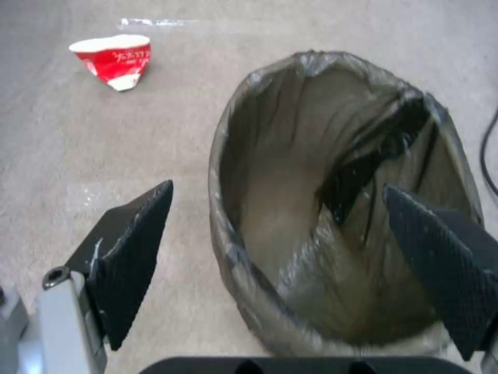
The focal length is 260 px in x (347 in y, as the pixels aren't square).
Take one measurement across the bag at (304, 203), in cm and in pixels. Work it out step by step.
Real size ≈ 24.5 cm
Edge pixels: (209, 203), (480, 203)
Size in the image = 480 - 209 = 271 px
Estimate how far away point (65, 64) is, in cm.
60.0
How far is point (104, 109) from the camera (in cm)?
55.6
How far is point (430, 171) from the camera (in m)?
0.271
